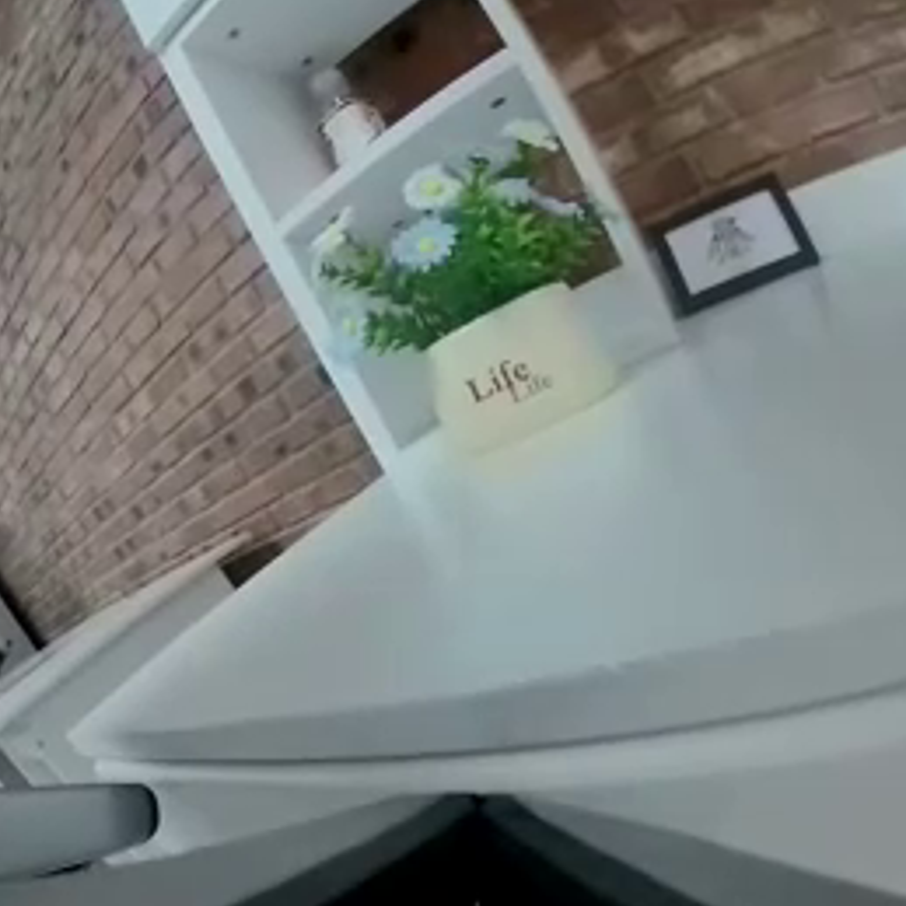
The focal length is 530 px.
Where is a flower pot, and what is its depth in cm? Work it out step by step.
Pixel: (526, 365)
Endpoints: (440, 408), (590, 333)
Size in pixels = √((590 - 440)² + (408 - 333)²) = 168 px
Real size ≈ 10.3 cm
Distance from the camera = focal length · real size / size in pixels = 530 · 10.3 / 168 = 32.5 cm
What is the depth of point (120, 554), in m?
1.271
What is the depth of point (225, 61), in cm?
41.9
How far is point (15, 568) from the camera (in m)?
1.570
